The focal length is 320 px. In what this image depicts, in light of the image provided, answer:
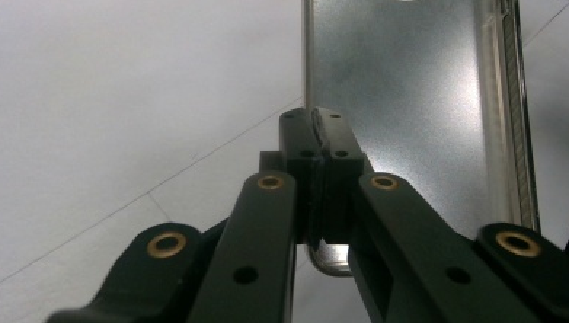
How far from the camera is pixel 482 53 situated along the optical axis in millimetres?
142

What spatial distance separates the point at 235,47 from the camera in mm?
274

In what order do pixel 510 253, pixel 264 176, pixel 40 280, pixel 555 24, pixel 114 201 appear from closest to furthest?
1. pixel 510 253
2. pixel 264 176
3. pixel 40 280
4. pixel 114 201
5. pixel 555 24

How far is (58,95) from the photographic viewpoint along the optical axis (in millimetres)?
222

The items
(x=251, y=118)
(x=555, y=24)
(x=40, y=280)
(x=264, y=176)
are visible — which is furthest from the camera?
(x=555, y=24)

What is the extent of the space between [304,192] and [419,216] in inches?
1.19

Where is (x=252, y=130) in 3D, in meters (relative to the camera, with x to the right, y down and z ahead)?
(-0.023, -0.022, 0.225)

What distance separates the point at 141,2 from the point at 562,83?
1.349ft

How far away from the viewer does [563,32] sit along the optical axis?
0.36m

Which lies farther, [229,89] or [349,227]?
[229,89]

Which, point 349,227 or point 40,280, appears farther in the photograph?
point 40,280

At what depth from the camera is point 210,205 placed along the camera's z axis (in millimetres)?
189

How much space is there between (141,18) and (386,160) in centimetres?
26.3

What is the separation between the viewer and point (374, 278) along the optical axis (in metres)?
0.07

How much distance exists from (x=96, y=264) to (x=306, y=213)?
0.442 ft

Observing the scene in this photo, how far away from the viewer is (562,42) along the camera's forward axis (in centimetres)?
34.7

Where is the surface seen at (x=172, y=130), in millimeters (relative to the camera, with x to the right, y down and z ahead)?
(-77, -21, 217)

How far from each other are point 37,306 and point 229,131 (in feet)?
0.46

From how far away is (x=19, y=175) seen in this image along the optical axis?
0.18 meters

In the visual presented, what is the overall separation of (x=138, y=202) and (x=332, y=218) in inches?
5.50

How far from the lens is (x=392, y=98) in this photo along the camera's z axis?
0.13 meters

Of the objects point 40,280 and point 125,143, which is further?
point 125,143

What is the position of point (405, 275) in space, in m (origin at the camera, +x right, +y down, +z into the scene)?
(0.021, 0.020, 0.055)
